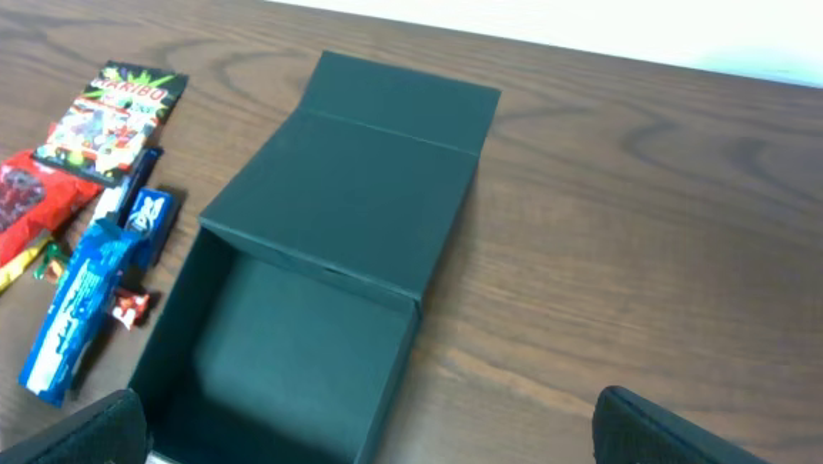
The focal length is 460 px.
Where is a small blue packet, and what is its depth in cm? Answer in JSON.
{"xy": [107, 244], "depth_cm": 42.8}
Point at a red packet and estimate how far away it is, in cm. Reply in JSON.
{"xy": [26, 199], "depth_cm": 47.3}
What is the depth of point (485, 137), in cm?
45.9
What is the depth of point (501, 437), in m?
0.385
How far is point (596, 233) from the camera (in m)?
0.417
